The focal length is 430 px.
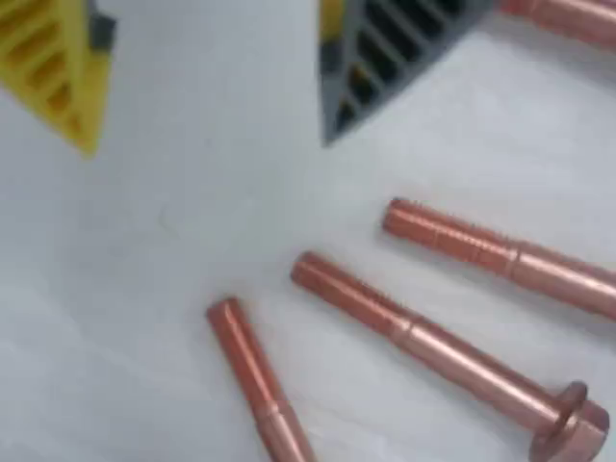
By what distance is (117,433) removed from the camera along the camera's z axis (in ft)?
0.60

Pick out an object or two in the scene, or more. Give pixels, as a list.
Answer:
- white mat (125, 318)

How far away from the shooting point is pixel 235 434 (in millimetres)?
181

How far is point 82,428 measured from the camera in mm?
185

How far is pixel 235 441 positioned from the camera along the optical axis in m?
0.18

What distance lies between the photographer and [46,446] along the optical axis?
18.5 centimetres

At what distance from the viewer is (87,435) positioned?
185 millimetres
